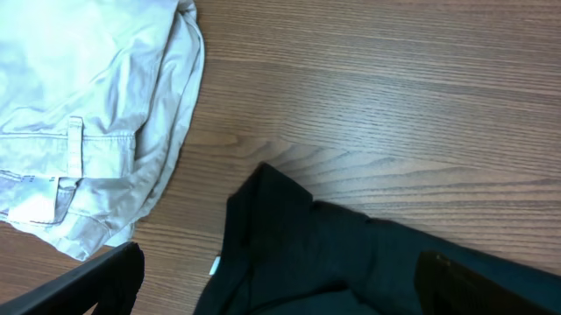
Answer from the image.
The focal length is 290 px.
**Question:** To push the fabric near (x=102, y=58) aside, should the gripper travel along the right or left part of the frame?
**Answer:** left

**Question:** Suppose the planner flips the frame vertically. Which side, left or right, holds the small white tag near (x=31, y=208)?
**Answer:** left

**Question:** Imagine arms parked at each side of the frame. Which arm, right or left, would need to stretch less to reach the small white tag near (x=31, y=208)?
**Answer:** left

